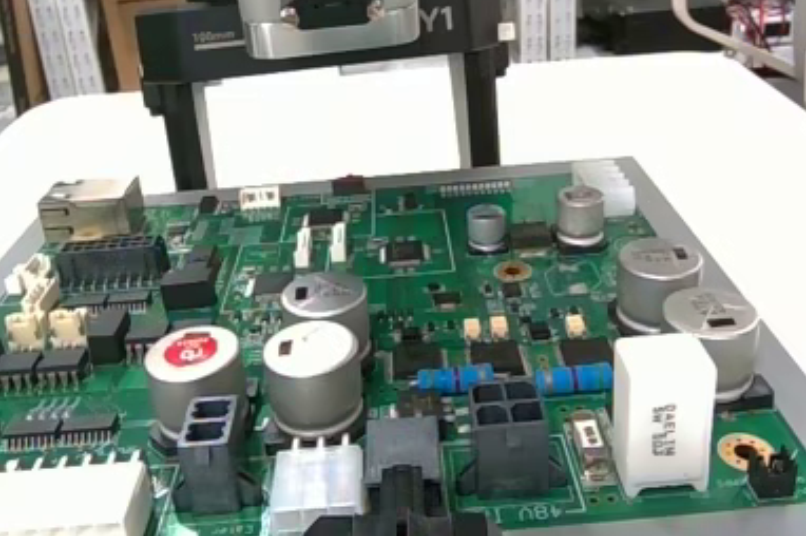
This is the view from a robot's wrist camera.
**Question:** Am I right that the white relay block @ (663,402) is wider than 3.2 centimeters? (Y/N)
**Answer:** N

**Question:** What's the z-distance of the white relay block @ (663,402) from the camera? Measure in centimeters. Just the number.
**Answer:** 13

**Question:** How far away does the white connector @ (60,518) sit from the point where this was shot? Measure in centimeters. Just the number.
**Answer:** 13

